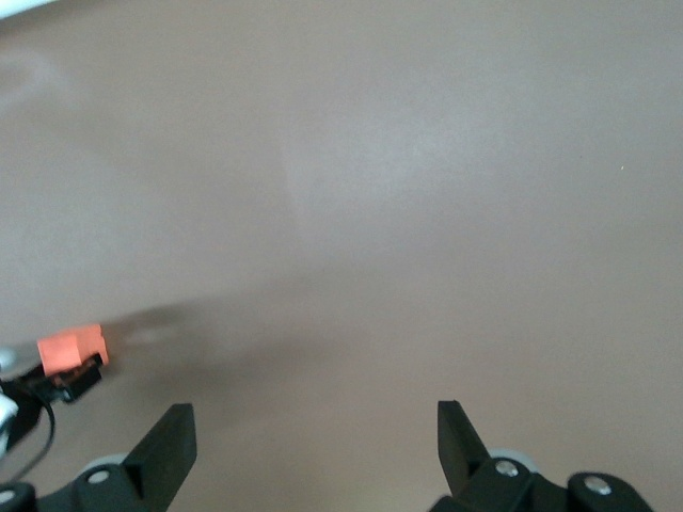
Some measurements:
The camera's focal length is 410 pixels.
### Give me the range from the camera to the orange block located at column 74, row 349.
23.5 in.

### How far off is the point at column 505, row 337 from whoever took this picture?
25.9 in.

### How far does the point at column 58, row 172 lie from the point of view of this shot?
24.8 in.

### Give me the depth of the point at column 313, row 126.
24.3 in.

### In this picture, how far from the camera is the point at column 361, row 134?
24.4 in.

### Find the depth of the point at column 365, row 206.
24.9 in.

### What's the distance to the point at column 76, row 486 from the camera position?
4.0 in.

